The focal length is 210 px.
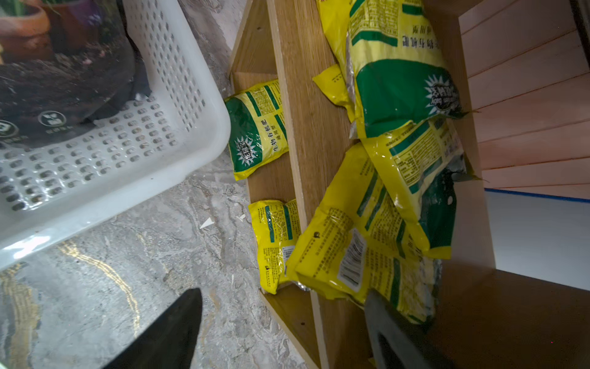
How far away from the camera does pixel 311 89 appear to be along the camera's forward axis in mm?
162

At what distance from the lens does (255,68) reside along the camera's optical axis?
0.974 ft

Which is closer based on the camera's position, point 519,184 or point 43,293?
point 43,293

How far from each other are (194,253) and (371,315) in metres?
0.25

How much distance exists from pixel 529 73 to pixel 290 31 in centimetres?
45.6

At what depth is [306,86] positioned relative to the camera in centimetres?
16.0

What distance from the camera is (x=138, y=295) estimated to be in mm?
249

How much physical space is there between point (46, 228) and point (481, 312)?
369mm

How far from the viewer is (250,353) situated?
0.966ft

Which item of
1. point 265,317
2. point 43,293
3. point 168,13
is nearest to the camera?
point 168,13

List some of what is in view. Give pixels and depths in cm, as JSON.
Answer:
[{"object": "light oak wooden three-tier shelf", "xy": [306, 134], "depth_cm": 15.7}, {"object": "grey marbled worktop", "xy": [134, 262], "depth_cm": 25.0}]

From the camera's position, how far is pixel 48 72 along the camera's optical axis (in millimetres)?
154

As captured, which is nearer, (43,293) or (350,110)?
(350,110)

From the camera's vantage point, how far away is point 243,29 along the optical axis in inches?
8.74

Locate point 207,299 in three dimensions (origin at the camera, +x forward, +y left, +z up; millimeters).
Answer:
(278, 104, -148)

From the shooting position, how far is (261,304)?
1.007 feet

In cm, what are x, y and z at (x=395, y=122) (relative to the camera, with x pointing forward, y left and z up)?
(13.9, -7.5, 3.8)

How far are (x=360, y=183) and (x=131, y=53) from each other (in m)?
0.26
